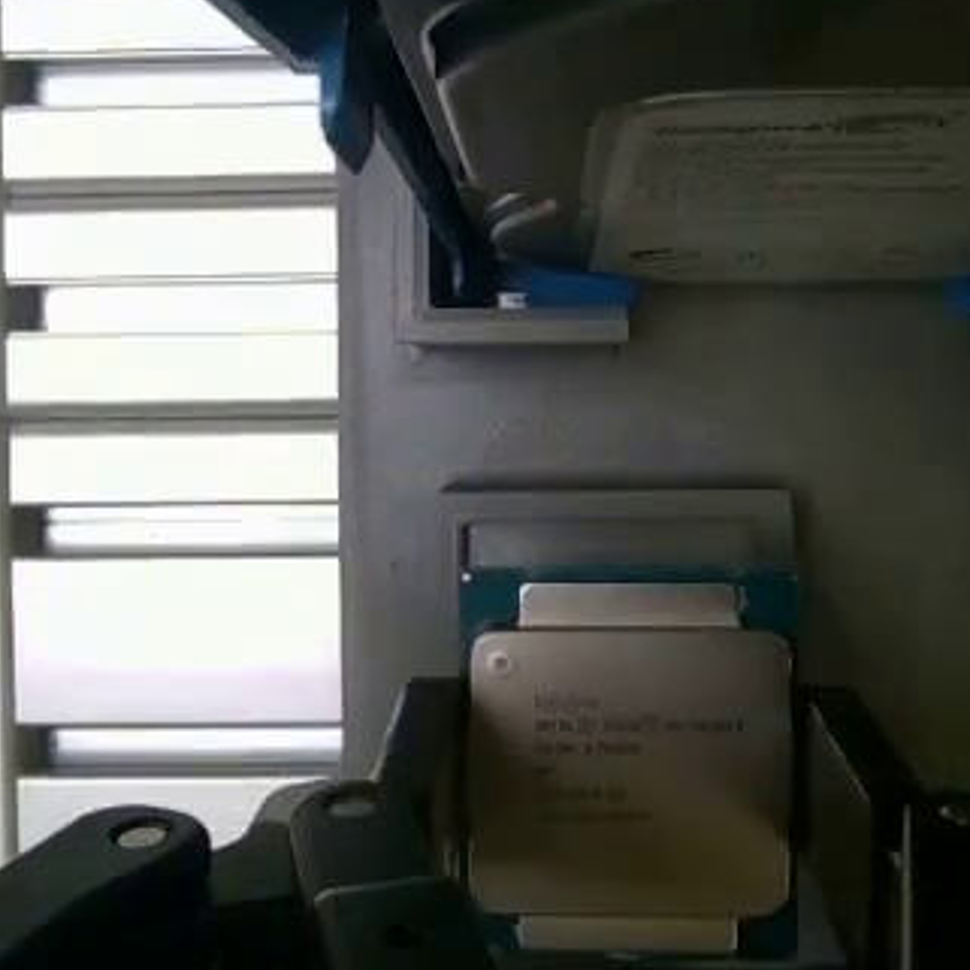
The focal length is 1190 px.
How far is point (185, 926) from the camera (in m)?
0.096
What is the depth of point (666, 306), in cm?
20.2
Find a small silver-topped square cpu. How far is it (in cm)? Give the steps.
Pixel: (630, 769)
Edges: (628, 630), (628, 917)
Span in pixels = 917 − 630 = 287 px
Actual span ≈ 3.3 cm
Distance from the camera = focal length × actual span / span in pixels = 1190 × 3.3 / 287 = 13.7 cm
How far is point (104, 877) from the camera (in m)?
0.091
